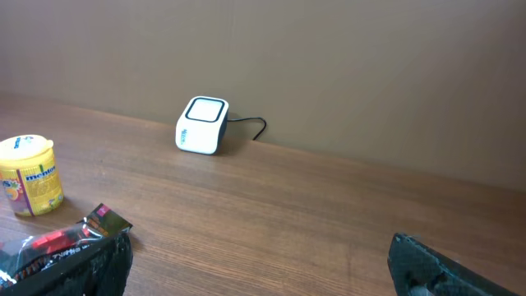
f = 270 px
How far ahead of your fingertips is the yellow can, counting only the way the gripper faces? 201 millimetres
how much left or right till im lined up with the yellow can 282 millimetres left
